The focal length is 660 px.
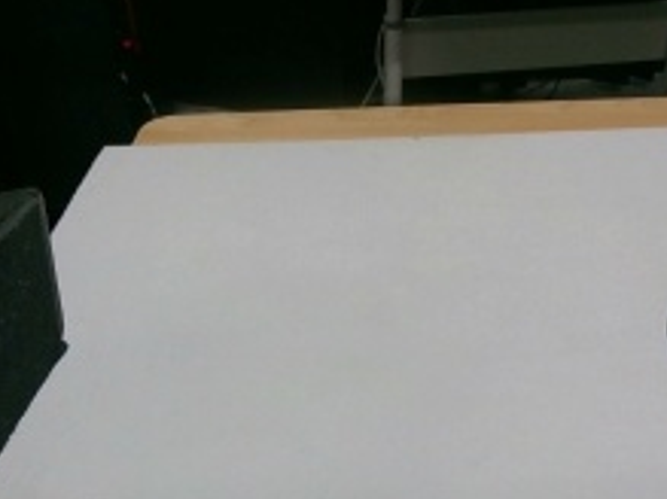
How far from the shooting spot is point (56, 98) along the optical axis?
141.8 cm

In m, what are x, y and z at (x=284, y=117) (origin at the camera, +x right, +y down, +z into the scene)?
(-0.040, -0.107, 0.534)

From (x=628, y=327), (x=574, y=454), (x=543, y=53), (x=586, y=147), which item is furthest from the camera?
(x=543, y=53)

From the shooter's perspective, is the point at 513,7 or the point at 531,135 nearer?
the point at 531,135

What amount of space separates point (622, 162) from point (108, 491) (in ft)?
1.11

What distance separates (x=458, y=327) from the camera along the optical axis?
0.28 meters

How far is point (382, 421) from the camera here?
24.0 cm

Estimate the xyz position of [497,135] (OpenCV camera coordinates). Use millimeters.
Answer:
(111, -77, 448)

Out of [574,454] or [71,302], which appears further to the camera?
[71,302]

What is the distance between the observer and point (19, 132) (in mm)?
1412

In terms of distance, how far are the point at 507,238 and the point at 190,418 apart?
184mm

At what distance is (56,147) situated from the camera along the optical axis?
57.67 inches

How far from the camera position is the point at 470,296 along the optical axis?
0.30 metres

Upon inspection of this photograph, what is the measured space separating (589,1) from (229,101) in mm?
1146

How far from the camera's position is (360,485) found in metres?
0.22

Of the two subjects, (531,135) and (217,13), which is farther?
(217,13)

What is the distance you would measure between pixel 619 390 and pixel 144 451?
175 mm

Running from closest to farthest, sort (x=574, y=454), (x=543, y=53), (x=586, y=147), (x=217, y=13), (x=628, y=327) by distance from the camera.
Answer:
(x=574, y=454), (x=628, y=327), (x=586, y=147), (x=543, y=53), (x=217, y=13)

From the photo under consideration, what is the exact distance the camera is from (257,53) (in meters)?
1.99

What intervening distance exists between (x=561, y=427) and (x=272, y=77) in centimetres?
190.4

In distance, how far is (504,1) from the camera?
2009mm

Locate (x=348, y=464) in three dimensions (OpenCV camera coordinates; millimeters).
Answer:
(5, 73, 225)

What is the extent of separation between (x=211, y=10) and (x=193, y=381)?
1877 millimetres
